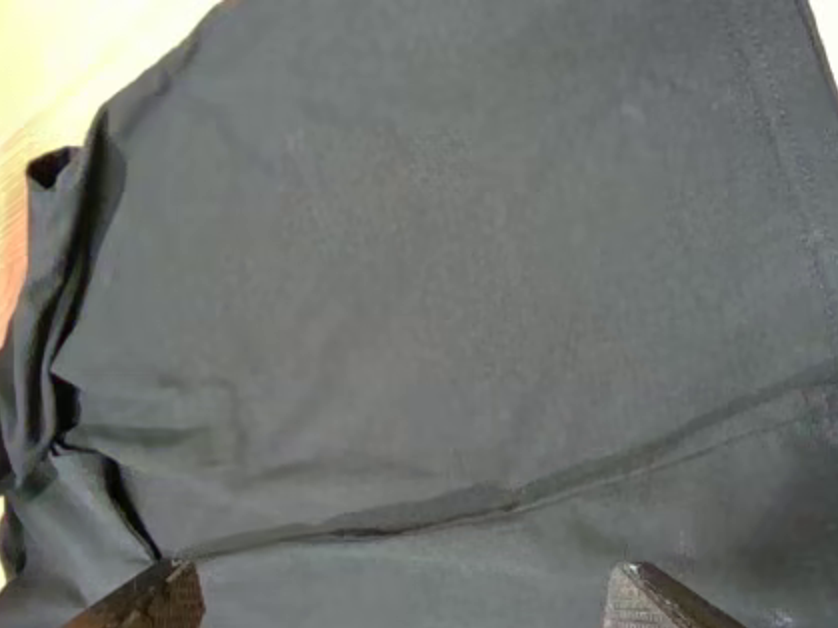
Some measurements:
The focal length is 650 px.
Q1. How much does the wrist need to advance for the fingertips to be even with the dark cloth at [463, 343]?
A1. 0.173 m

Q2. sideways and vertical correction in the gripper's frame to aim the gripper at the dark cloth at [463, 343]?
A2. 0.024 m to the right / 0.034 m down

